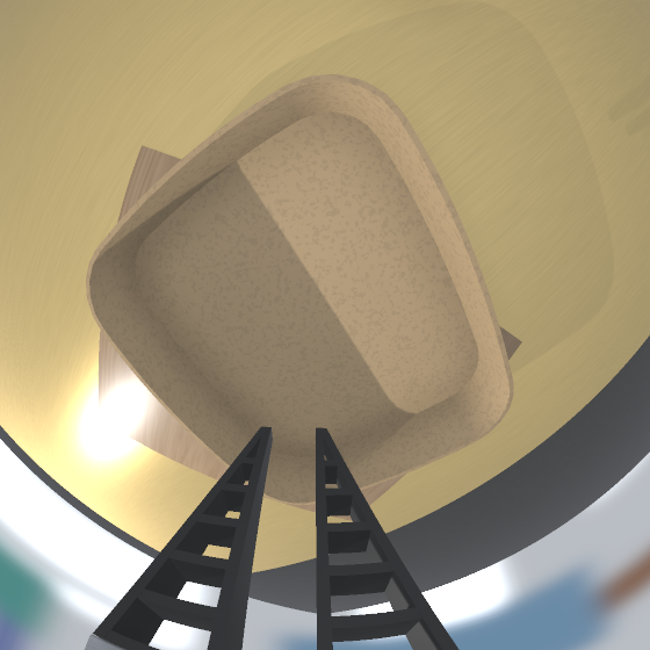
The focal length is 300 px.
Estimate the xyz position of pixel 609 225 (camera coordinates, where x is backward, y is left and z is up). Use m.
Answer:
(-0.180, -0.277, 0.097)

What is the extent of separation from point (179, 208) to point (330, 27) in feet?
0.578

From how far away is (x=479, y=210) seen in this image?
0.618 feet

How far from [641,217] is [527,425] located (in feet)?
0.911

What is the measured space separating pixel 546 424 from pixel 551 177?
0.281 metres

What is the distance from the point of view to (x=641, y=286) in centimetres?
20.2

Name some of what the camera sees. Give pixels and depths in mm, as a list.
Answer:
- bin [308,293]: 215 mm

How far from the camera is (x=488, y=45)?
0.129 m

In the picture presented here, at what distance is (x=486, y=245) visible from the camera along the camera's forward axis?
0.199 metres

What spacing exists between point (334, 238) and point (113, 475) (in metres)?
0.479

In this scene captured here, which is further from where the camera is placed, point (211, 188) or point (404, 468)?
point (404, 468)

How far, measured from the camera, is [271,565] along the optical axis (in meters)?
0.450

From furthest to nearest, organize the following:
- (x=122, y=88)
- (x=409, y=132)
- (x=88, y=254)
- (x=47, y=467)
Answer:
(x=47, y=467) → (x=88, y=254) → (x=122, y=88) → (x=409, y=132)

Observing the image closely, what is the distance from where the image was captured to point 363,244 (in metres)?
0.200

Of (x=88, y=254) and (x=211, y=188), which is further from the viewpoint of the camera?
(x=88, y=254)

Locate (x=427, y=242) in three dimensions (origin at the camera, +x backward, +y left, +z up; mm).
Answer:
(-197, -73, 59)

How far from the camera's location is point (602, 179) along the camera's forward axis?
0.163 m

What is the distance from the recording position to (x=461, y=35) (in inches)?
5.06
